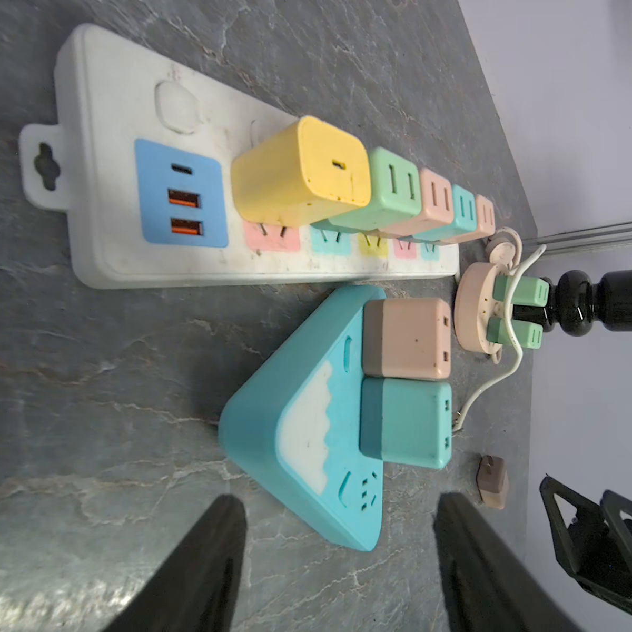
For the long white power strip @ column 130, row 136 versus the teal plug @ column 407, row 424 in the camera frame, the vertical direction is up.
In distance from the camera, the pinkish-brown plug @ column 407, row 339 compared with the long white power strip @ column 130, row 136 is farther.
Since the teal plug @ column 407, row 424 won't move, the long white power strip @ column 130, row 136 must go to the right in the image to meet it.
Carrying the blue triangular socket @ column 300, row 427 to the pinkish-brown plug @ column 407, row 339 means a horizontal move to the right in the frame.
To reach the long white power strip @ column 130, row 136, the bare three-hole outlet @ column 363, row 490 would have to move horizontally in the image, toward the left.
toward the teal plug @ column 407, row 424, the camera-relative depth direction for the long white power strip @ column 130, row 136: farther
